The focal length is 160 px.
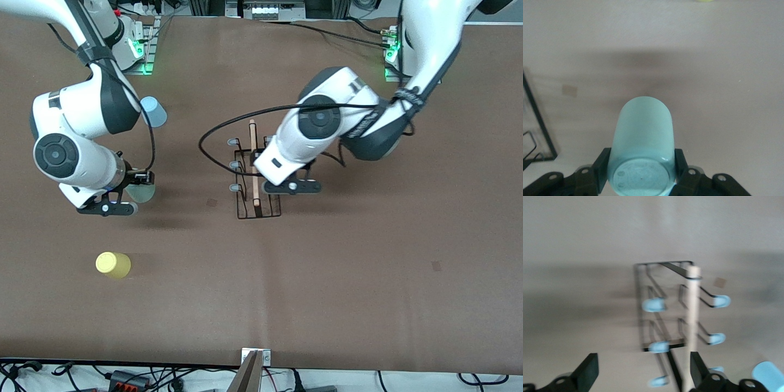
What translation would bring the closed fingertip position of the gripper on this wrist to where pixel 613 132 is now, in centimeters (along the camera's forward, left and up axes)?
(20.0, 8.3, -1.7)

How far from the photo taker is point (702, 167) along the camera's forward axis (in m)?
0.41

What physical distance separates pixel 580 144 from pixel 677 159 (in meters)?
0.32

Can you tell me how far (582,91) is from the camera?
32.4cm

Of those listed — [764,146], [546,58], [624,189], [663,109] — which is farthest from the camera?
[764,146]

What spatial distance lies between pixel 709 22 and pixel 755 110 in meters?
0.22

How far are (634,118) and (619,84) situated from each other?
171 mm

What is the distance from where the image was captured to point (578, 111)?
0.34 meters

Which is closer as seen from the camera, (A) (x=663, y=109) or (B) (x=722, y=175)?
(B) (x=722, y=175)

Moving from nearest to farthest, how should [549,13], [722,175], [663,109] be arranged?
[722,175] < [663,109] < [549,13]

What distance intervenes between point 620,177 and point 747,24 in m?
0.32

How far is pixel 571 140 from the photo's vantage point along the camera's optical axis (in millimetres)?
368

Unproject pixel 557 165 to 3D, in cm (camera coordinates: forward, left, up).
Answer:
(39.4, 24.4, -16.8)

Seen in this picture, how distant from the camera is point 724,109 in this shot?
1.151 feet

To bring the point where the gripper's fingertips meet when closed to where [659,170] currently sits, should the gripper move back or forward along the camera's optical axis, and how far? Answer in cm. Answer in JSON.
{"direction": "back", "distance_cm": 3.7}

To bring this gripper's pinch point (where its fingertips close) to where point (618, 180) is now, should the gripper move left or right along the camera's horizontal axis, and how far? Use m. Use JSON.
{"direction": "left", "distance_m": 0.019}

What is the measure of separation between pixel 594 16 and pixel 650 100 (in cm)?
19.3

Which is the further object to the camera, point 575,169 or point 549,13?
point 575,169

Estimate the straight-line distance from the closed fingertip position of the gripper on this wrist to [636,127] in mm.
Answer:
35

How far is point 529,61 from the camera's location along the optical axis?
0.30m

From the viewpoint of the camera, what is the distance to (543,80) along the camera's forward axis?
1.027 feet

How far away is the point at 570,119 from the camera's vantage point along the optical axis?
34.8cm

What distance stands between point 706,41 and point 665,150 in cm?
23.8

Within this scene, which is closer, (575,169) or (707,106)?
(707,106)

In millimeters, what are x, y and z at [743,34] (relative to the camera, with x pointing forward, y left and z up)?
(293, -167, 121)

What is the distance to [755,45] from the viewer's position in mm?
301

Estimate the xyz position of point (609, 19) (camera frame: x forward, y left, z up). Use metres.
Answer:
(0.276, 0.081, 0.140)
